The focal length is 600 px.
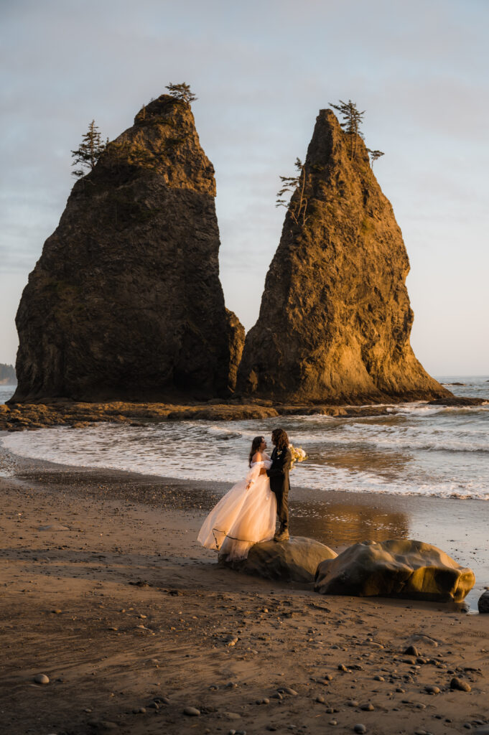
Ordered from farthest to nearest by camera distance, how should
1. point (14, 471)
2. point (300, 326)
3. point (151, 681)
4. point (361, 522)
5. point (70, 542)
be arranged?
point (300, 326) > point (14, 471) > point (361, 522) > point (70, 542) > point (151, 681)

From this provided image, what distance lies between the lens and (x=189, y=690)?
390 cm

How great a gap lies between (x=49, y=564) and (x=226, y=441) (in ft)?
57.7

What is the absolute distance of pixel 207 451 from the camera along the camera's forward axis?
21.4 m

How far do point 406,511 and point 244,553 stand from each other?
16.1 feet

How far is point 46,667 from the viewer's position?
13.5ft

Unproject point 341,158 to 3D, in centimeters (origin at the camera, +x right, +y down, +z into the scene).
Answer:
(929, -2006, 5759)

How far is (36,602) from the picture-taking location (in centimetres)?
554

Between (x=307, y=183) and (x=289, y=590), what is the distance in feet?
174

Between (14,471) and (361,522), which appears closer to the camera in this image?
(361,522)

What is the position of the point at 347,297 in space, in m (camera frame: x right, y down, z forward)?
(9.52, -6.45, 55.34)

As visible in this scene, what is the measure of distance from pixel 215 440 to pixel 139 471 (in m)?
8.13

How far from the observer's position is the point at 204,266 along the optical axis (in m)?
56.9

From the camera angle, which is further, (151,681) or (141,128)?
(141,128)

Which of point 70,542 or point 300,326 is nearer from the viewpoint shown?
point 70,542

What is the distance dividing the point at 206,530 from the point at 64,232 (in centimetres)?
5268

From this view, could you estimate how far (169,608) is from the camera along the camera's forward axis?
567 centimetres

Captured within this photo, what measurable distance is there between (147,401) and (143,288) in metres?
10.2

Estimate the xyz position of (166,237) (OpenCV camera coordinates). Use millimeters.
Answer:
(-7112, -11887, 55125)

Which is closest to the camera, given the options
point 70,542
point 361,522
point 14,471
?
point 70,542

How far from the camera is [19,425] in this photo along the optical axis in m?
32.1

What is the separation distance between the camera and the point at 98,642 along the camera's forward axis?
15.1 ft

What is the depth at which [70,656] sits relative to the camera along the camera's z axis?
170 inches
